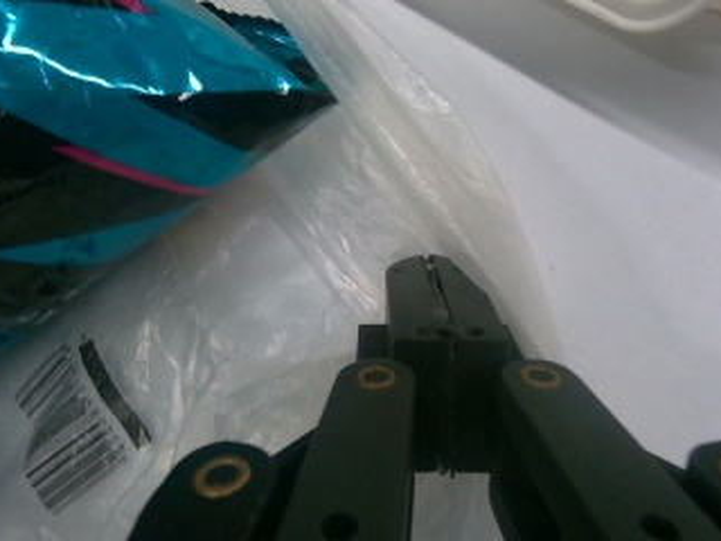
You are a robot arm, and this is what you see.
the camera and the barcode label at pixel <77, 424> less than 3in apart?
nope

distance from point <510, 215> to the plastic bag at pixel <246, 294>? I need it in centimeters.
Straight line: 6.2cm.

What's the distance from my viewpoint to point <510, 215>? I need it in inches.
That's 4.1in.

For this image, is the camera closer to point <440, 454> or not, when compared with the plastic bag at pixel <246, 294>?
yep

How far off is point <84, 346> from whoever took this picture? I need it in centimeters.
Around 12.1cm.

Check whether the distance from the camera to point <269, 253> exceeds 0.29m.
nope

